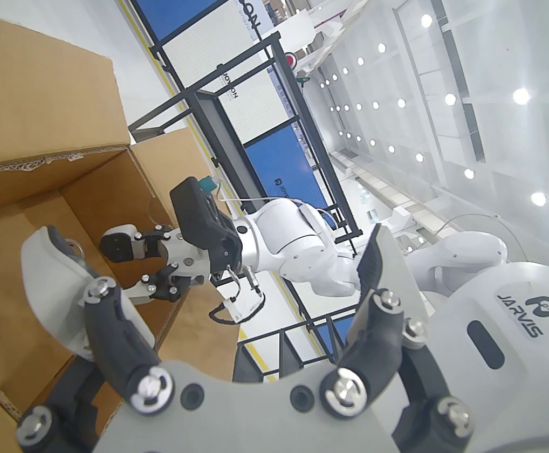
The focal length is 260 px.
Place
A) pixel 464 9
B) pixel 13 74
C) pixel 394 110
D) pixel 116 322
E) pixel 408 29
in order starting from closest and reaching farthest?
1. pixel 116 322
2. pixel 13 74
3. pixel 464 9
4. pixel 408 29
5. pixel 394 110

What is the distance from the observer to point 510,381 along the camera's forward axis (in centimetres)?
29.0

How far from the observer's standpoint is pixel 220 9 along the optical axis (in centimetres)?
242.8

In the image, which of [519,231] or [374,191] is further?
[374,191]

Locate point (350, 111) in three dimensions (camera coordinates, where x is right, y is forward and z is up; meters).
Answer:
(1.945, 6.604, 2.929)

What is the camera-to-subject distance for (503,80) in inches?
150.04

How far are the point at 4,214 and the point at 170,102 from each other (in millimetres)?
744

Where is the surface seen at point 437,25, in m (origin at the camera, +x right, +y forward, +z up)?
(2.668, 4.089, 3.271)

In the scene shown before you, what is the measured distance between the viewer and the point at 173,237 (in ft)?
1.038

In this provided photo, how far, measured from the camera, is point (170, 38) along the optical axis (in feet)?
8.223

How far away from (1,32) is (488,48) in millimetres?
5521

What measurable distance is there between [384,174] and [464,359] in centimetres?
709.1

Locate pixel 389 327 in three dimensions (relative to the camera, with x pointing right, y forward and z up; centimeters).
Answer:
(3.3, 7.9, -2.9)

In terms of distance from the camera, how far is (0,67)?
0.170m

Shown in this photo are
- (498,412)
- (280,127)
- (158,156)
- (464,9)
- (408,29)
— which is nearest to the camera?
(498,412)

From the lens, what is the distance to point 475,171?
4995 millimetres

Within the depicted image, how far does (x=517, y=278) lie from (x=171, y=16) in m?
3.371

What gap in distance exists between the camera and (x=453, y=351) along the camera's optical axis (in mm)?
361

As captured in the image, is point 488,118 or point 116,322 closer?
point 116,322

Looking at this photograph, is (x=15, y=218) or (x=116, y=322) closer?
(x=116, y=322)

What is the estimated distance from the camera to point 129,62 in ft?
6.593

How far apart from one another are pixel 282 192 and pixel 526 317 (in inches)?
116.86

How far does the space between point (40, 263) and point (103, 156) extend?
317mm
